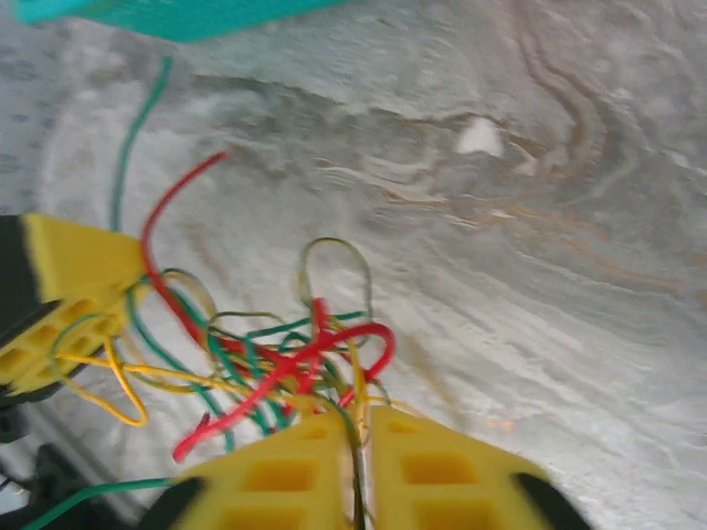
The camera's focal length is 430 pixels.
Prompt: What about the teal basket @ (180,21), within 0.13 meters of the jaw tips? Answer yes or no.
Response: No.

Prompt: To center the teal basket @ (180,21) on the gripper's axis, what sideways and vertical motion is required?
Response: 0.117 meters to the left, 0.098 meters up.

